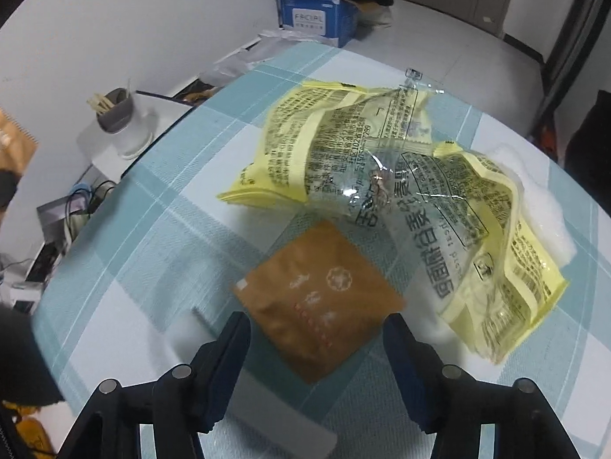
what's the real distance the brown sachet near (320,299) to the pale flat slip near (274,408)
0.055 metres

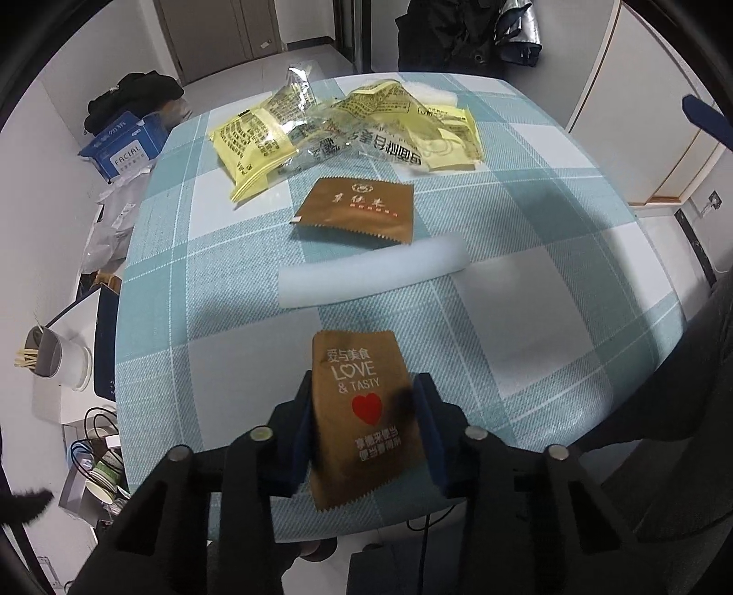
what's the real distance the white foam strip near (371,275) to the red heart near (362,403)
0.062 metres

